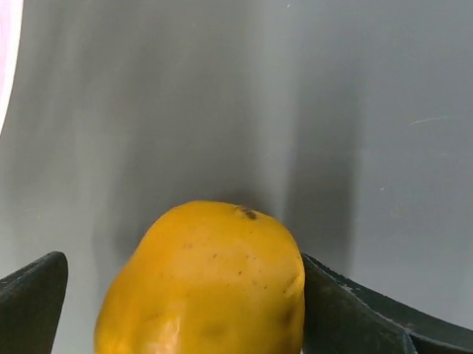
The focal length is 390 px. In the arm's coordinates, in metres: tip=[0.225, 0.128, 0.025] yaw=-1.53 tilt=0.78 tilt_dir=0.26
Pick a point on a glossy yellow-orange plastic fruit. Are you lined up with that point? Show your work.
Glossy yellow-orange plastic fruit: pixel (201, 322)
Going straight down, the gripper lands at: (176, 259)
Offset right in the picture ≈ 0.017 m
Offset up in the picture ≈ -0.008 m
Picture right, in the arm's axes = (cos(yaw), sin(yaw)) = (cos(-1.53), sin(-1.53)) = (0.041, -0.999)
Picture up, in the arm's axes = (-sin(yaw), cos(yaw)) = (0.999, 0.041)
Move = offset right × picture right + offset up × picture up = 0.017 × (0.041, -0.999) + (-0.008) × (0.999, 0.041) = (-0.007, -0.017) m
Goal = tip + move = (0.225, 0.128) + (-0.007, -0.017) = (0.218, 0.111) m
Distance to move = √((-0.007)² + (-0.017)²) = 0.018 m
Lined up (within 0.02 m)? 0.018 < 0.02, so yes
